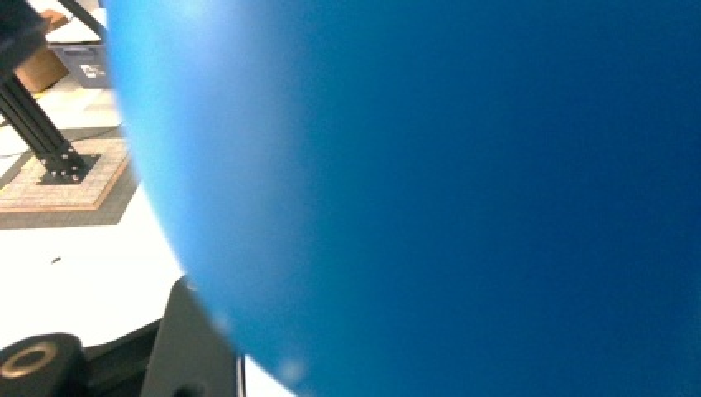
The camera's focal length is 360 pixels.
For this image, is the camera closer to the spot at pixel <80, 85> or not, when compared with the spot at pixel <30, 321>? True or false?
False
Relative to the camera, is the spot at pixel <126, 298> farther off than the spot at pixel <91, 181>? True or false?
False
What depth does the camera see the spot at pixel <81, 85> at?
Its depth is about 190 centimeters.
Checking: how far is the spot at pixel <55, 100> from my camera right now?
182 centimeters.
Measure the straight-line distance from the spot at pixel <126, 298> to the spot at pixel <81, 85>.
Best guess: 147 centimeters.
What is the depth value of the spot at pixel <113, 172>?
I'd say 139 centimeters.
